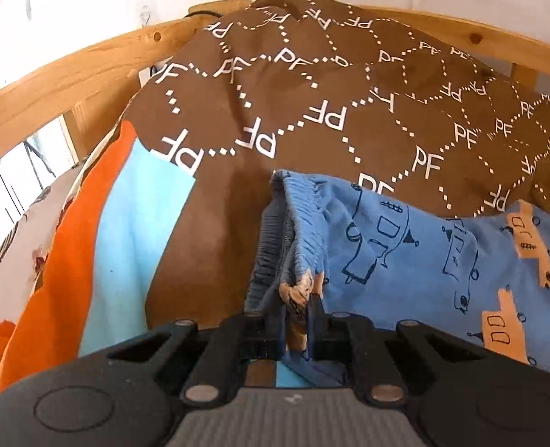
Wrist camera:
the brown blanket located at <334, 109> depth (from camera) (cm): 24.7
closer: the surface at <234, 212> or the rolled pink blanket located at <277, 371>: Rolled pink blanket not found
